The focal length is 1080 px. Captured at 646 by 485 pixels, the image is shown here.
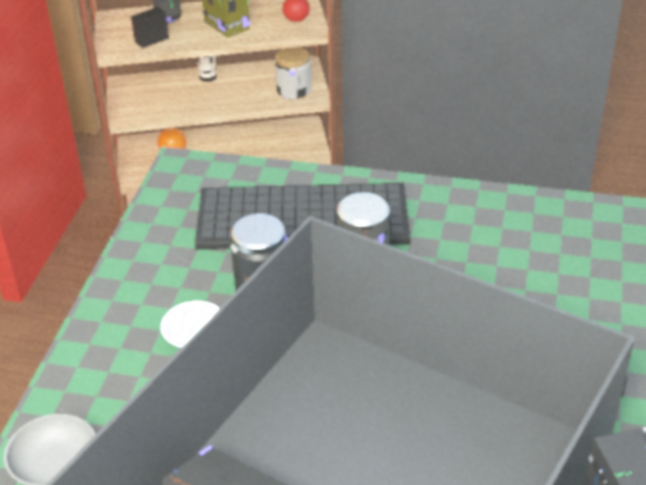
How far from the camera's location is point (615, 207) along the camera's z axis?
1569 mm

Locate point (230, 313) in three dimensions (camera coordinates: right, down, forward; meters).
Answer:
(-0.102, 0.078, 1.197)

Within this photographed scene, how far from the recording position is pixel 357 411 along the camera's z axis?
1282 mm

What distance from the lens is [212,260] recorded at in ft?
4.922

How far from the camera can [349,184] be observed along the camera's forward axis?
160.2 cm

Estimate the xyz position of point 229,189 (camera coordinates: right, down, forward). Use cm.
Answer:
(-13.8, -7.7, 159.4)

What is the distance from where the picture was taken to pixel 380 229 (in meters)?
1.379

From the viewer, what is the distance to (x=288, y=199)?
157.3 cm

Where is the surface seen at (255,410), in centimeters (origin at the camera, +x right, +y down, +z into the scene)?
(-8.0, 19.9, 128.7)

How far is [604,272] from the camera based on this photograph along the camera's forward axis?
1.465 m

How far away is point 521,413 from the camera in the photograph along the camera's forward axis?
1.275m

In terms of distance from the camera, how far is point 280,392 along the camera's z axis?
130.8 cm
